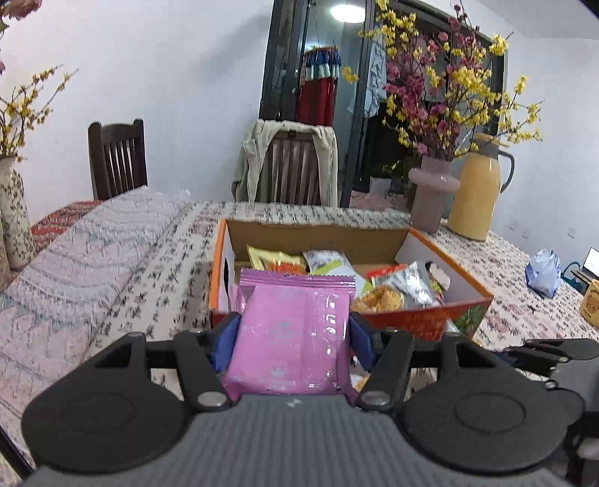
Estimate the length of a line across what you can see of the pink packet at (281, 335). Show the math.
Real size ≈ 5.1 cm
Edges: (237, 334), (347, 337)
Size in the image = √((347 - 237)² + (337 - 334)²) = 110 px
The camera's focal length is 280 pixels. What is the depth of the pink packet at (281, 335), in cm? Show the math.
Depth = focal length × real size / size in the image = 280 × 5.1 / 110 = 13.0 cm
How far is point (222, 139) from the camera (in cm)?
178.1
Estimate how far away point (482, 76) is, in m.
0.49
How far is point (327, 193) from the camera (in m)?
1.48
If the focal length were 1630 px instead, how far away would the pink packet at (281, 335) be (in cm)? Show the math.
Depth = focal length × real size / size in the image = 1630 × 5.1 / 110 = 75.6 cm
